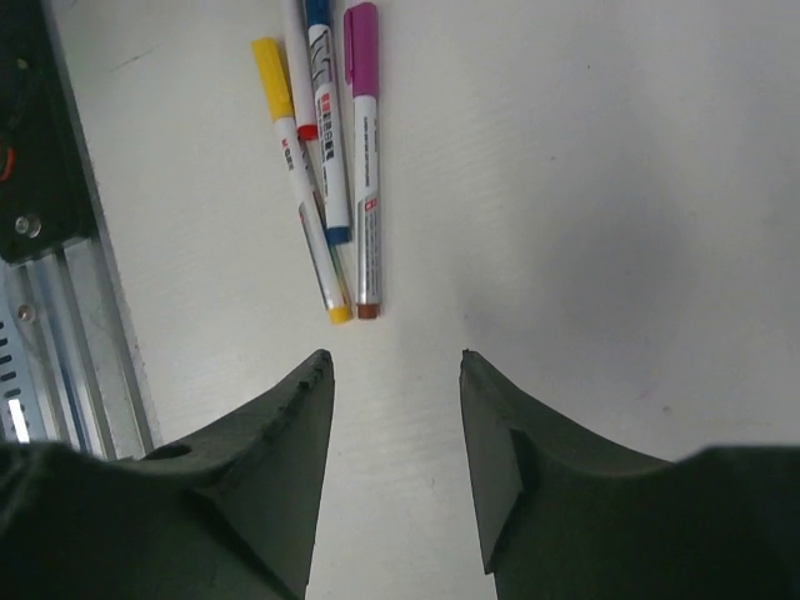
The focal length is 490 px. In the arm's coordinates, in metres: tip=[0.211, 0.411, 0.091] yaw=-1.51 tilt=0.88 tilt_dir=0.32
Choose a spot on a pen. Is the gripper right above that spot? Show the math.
Pen: at (265, 49)
Where the gripper would land: (447, 337)
Error right in the picture ≈ -0.084 m
Error up in the picture ≈ 0.132 m
Picture right, in the arm's axes = (cos(yaw), sin(yaw)) = (cos(-1.51), sin(-1.51)) = (0.061, -0.998)
Picture up, in the arm's axes = (-sin(yaw), cos(yaw)) = (0.998, 0.061)
Move = error right × picture right + error up × picture up = -0.084 × (0.061, -0.998) + 0.132 × (0.998, 0.061) = (0.127, 0.092) m
Goal = tip + move = (0.211, 0.411) + (0.127, 0.092) = (0.338, 0.503) m
Distance to move = √(0.127² + 0.092²) = 0.157 m
Lined up (within 0.02 m)? 0.157 ≥ 0.02, so no
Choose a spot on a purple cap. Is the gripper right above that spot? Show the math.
Purple cap: at (359, 18)
Where the gripper would land: (447, 337)
Error right in the picture ≈ -0.038 m
Error up in the picture ≈ 0.141 m
Picture right, in the arm's axes = (cos(yaw), sin(yaw)) = (cos(-1.51), sin(-1.51)) = (0.061, -0.998)
Picture up, in the arm's axes = (-sin(yaw), cos(yaw)) = (0.998, 0.061)
Move = error right × picture right + error up × picture up = -0.038 × (0.061, -0.998) + 0.141 × (0.998, 0.061) = (0.138, 0.047) m
Goal = tip + move = (0.211, 0.411) + (0.138, 0.047) = (0.349, 0.458) m
Distance to move = √(0.138² + 0.047²) = 0.146 m
Lined up (within 0.02 m)? 0.146 ≥ 0.02, so no
